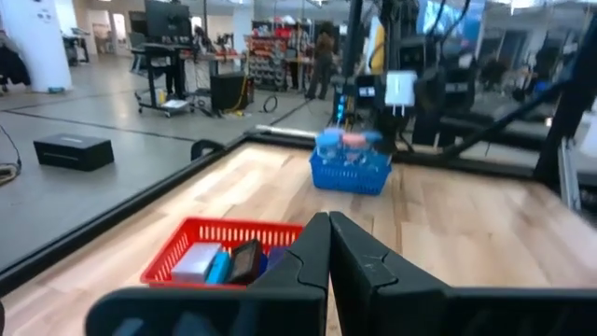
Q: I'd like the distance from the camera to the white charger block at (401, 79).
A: Approximately 43.2 centimeters
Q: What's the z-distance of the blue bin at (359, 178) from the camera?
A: Approximately 56.0 centimeters
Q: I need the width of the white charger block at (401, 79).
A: Approximately 3.8 centimeters
